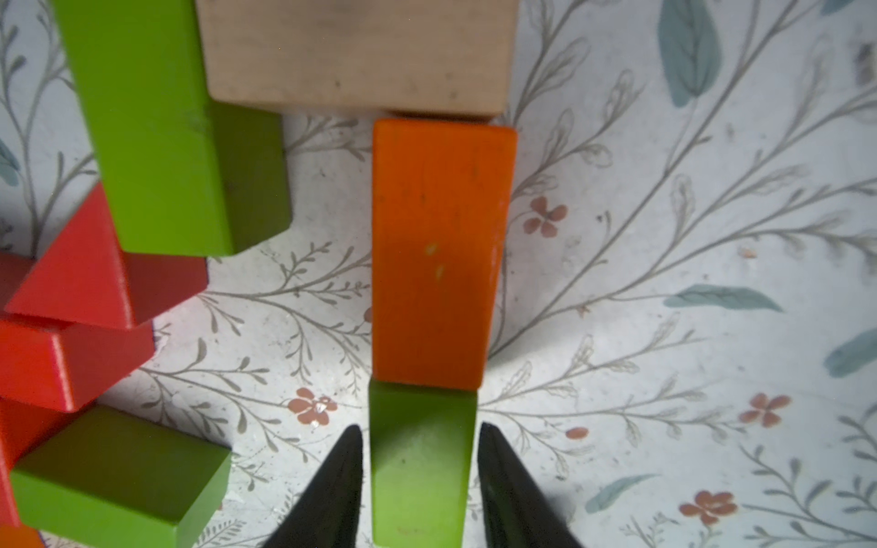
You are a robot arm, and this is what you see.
Query: What is the distance that the fingertips are from the green brick located at [421, 464]? Measure in cm.
Result: 0.7 centimeters.
Query: Is it an upward or downward move in the gripper's image to point at the orange brick located at [437, 256]?
Result: Up, in the camera frame.
Query: Am I, at my fingertips, closer than 20 centimeters to the tan block located at [361, 51]?
Result: Yep.
Query: Q: lateral offset of the orange brick located at [437, 256] from the end effector's fingertips. Measure in cm.
Result: Probably 0.2 centimeters to the right.
